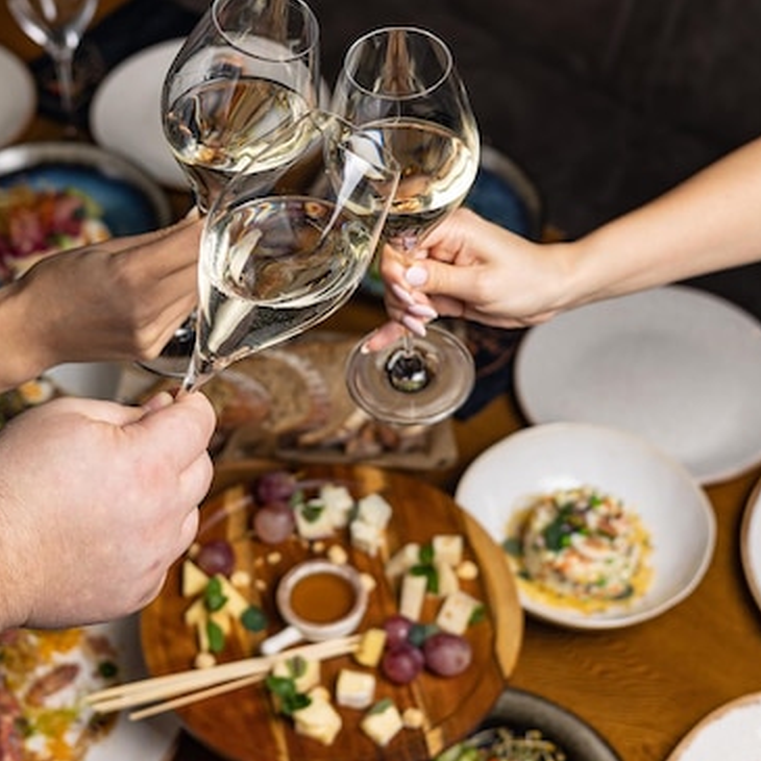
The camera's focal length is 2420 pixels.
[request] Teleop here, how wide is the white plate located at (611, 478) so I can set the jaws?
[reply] My estimate is 0.20 metres.
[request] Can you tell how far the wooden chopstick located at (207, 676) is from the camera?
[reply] That's 1.68 metres.
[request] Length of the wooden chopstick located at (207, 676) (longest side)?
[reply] I'd guess 0.20 metres.
